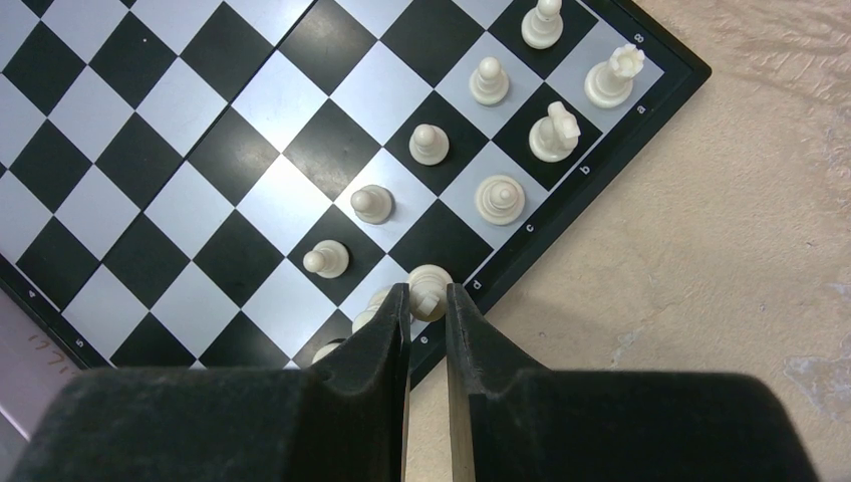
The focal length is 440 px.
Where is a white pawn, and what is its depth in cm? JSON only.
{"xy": [542, 27], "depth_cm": 16.7}
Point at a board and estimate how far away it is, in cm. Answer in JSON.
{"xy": [205, 115], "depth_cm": 19.0}
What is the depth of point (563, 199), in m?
0.175
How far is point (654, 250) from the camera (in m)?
0.187
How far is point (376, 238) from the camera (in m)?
0.183
